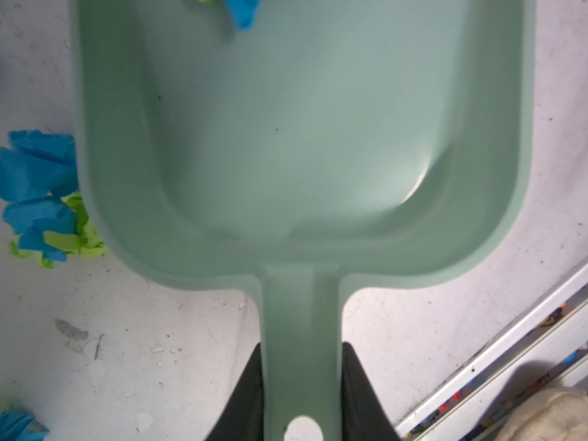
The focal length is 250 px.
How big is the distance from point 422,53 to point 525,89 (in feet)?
0.121

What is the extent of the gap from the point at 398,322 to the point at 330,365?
0.242ft

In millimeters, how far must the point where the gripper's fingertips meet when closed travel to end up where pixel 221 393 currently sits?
88

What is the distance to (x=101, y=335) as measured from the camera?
14.5 cm

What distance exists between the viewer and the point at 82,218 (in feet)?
0.353

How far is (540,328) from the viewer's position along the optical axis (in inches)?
5.07

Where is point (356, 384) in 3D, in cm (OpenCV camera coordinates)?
(1.8, 4.5, 7.2)

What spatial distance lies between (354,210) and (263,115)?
0.170 feet

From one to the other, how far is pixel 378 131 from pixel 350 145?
1.2cm

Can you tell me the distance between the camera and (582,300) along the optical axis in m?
0.123

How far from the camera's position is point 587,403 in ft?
0.394

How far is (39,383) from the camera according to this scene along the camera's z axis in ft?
0.520

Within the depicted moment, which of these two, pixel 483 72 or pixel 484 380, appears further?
pixel 484 380

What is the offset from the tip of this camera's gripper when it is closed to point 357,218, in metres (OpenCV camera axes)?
(0.024, -0.050, 0.010)

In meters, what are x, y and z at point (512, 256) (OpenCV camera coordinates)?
(0.106, 0.016, 0.115)

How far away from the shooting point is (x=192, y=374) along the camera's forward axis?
149mm

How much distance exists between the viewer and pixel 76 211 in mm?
107

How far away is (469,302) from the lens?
0.406 ft

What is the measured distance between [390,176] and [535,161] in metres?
0.065

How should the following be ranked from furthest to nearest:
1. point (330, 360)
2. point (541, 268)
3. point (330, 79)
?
1. point (541, 268)
2. point (330, 79)
3. point (330, 360)

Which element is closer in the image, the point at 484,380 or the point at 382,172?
the point at 382,172

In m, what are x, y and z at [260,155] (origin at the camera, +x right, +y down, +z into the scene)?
(-0.013, -0.025, 0.103)

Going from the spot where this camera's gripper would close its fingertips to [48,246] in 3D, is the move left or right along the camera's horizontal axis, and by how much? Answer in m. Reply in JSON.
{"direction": "left", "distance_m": 0.096}

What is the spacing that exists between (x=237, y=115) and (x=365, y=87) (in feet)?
0.170

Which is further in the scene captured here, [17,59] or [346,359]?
[17,59]

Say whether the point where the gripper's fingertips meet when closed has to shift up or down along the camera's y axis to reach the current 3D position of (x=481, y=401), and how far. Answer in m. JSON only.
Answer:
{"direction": "down", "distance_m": 0.053}

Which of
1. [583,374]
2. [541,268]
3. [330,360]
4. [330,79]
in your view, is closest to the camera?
[330,360]
